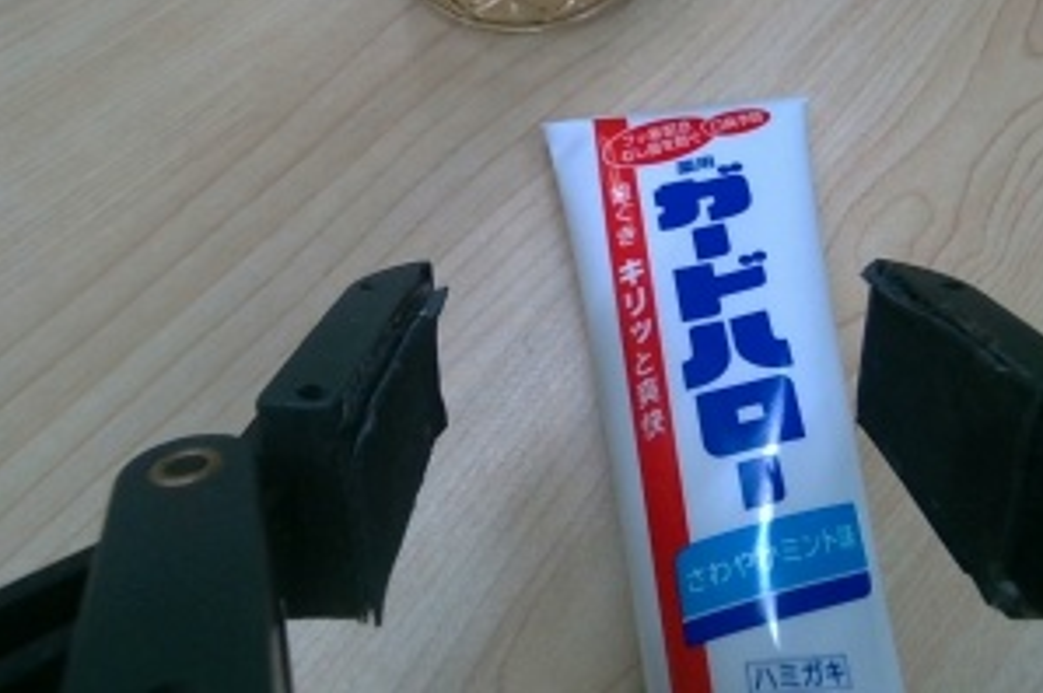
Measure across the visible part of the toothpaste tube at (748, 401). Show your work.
Real span: about 4.2 cm
Edge pixels: (606, 425), (841, 386)
Apparent span = sqrt((841 - 606)^2 + (425 - 386)^2) = 238 px
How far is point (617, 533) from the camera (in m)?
0.152
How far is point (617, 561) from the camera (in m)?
0.150
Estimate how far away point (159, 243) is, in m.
0.178
